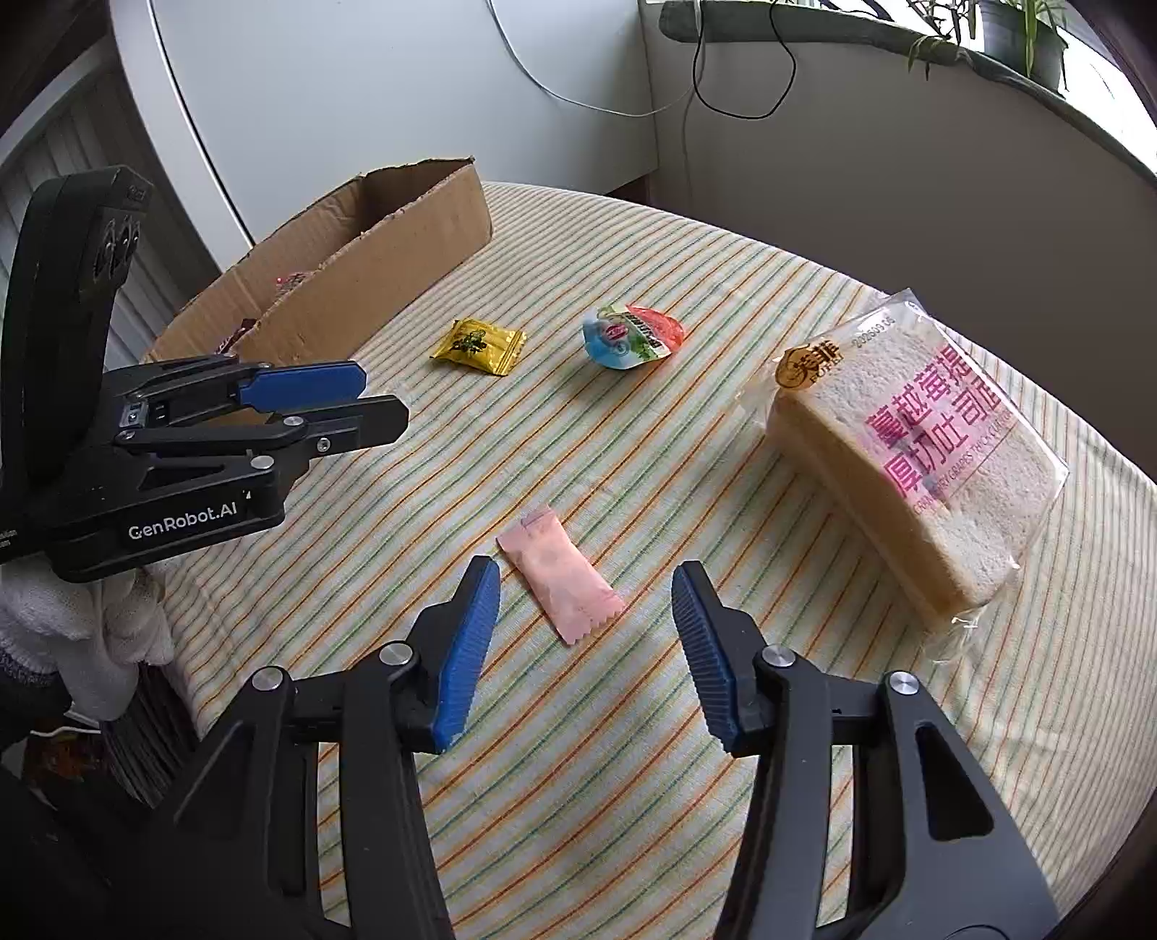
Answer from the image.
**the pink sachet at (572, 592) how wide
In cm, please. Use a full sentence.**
In reality, the pink sachet at (572, 592) is 2 cm wide.

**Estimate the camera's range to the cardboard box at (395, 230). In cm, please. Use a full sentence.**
From the viewpoint of this photo, the cardboard box at (395, 230) is 21 cm away.

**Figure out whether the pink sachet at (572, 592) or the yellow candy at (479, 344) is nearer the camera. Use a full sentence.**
Of the yellow candy at (479, 344) and the pink sachet at (572, 592), the one in front from the camera's view is the pink sachet.

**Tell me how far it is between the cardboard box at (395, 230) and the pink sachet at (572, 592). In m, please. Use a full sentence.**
distance from the cardboard box at (395, 230) to the pink sachet at (572, 592) is roughly 0.21 m

